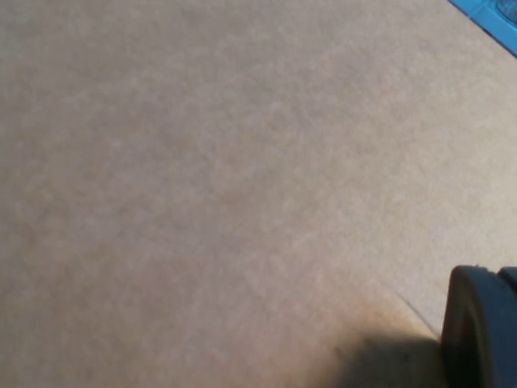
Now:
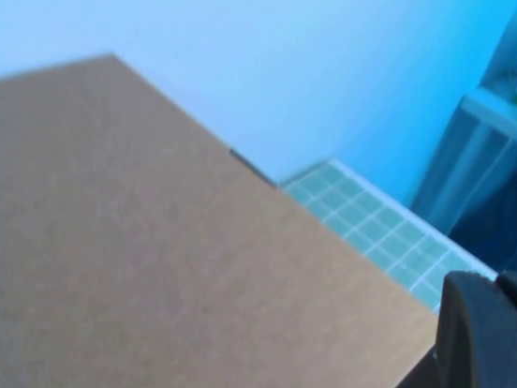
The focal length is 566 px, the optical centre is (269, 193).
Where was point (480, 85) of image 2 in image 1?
out of view
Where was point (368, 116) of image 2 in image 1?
out of view
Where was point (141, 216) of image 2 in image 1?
out of view
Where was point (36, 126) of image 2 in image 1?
out of view
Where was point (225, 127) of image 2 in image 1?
out of view
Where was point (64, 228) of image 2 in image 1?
out of view
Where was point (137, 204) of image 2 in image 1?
out of view
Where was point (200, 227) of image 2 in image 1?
out of view
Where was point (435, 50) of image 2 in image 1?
out of view
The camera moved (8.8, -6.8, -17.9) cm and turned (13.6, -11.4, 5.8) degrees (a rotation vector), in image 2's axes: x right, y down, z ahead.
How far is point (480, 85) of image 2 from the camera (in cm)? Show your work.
In image 1: out of view, so can't triangulate
Depth ≈ 126.1 cm
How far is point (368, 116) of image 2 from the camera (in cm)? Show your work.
In image 1: out of view, so can't triangulate
Depth ≈ 96.3 cm
